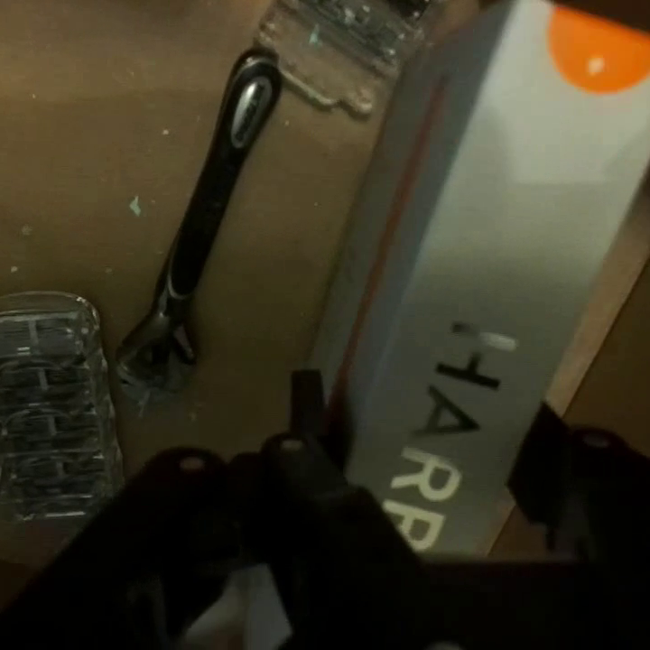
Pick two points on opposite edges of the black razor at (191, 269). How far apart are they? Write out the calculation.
True span ≈ 12.6 cm
Edges: (139, 400), (277, 58)
Span in pixels = √((277 − 139)² + (400 − 58)²) = 369 px
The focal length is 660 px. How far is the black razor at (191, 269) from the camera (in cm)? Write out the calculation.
Depth = focal length × true span / span in pixels = 660 × 12.6 / 369 = 22.5 cm
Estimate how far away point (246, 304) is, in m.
0.245
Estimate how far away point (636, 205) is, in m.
0.235
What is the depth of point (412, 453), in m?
0.139
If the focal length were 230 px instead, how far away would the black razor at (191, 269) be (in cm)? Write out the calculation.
Depth = focal length × true span / span in pixels = 230 × 12.6 / 369 = 7.9 cm
